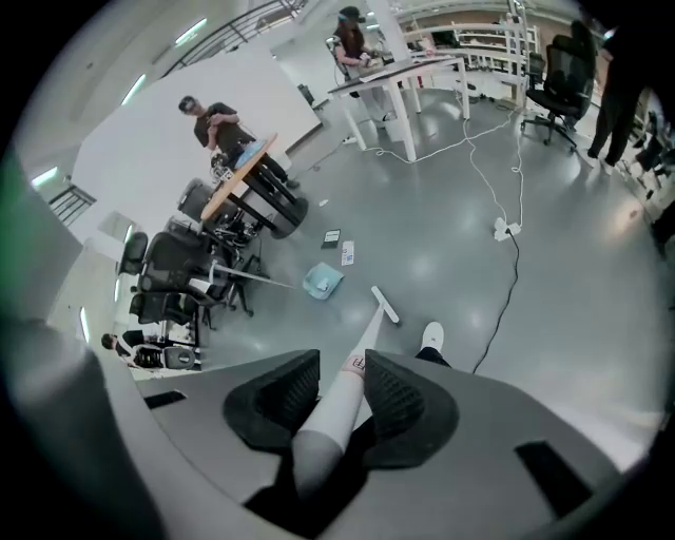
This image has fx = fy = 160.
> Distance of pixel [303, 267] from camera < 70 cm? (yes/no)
no
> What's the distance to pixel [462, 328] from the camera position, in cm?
70.1 cm, roughly.
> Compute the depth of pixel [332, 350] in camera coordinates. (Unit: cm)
Roughly 97.4 cm from the viewpoint.
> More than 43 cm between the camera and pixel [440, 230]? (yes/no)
yes
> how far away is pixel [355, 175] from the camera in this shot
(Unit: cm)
It's roughly 153.2 cm from the lens.
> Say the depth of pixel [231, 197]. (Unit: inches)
53.4 in.
